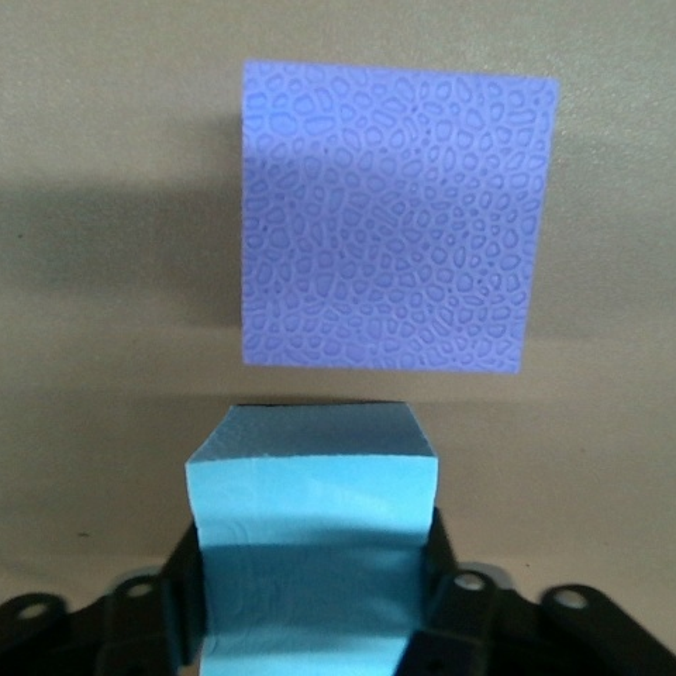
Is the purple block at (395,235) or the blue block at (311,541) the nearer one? purple block
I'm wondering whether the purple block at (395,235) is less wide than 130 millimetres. yes
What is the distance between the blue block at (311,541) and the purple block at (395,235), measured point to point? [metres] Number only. 0.074
